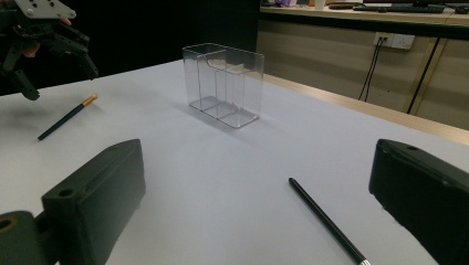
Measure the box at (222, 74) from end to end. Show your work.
Physical span ≈ 12.5 cm
Opposite edges: (219, 121), (224, 47)
Span in the image = √((224 − 219)² + (121 − 47)²) = 74 px
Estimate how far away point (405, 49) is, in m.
1.16
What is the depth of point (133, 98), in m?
0.46
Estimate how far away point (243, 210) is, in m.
0.23
